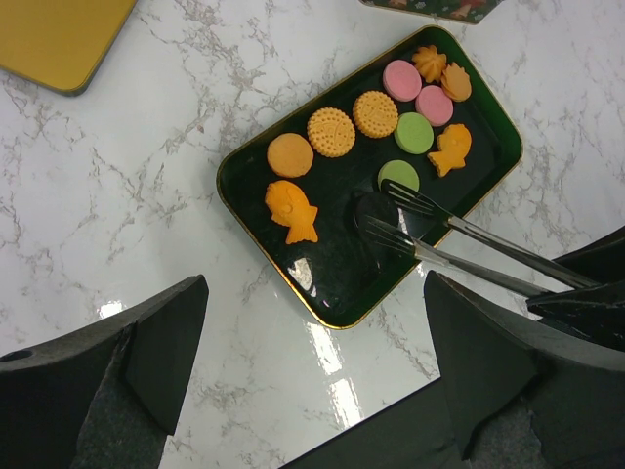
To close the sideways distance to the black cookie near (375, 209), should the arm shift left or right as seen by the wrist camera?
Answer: Right
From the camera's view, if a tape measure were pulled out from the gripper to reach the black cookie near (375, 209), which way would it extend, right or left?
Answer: Right
